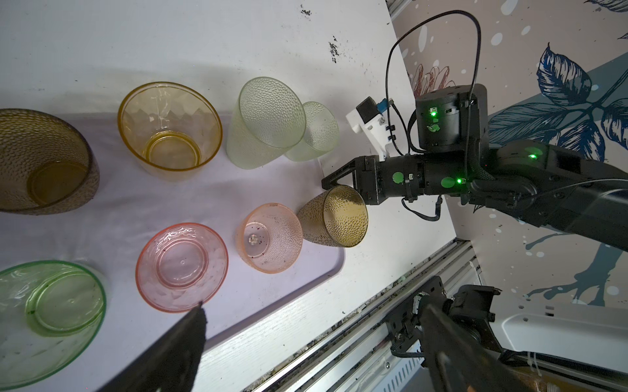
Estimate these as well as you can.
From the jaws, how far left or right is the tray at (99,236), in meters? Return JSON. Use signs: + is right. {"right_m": -0.22}
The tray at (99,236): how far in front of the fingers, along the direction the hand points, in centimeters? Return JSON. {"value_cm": 13}
